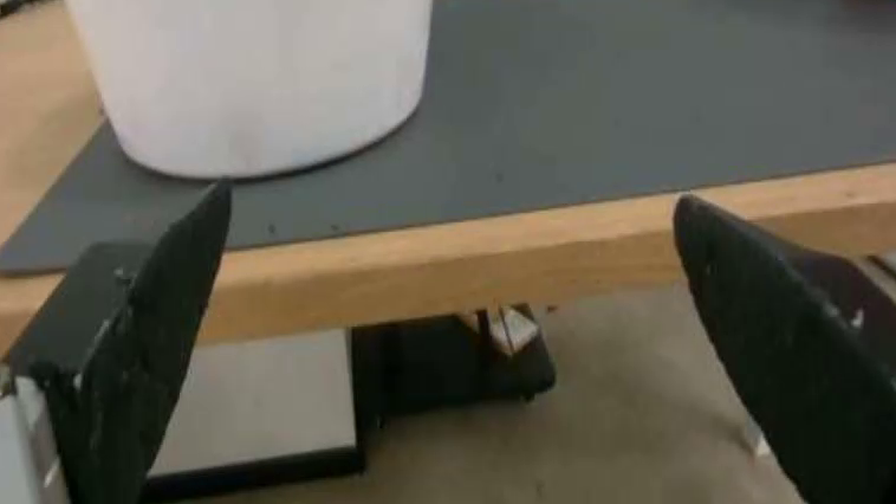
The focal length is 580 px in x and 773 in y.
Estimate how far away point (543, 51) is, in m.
0.42
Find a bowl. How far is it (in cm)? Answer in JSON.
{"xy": [253, 25], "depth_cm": 25.8}
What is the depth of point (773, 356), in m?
0.09
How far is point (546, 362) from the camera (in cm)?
133.6
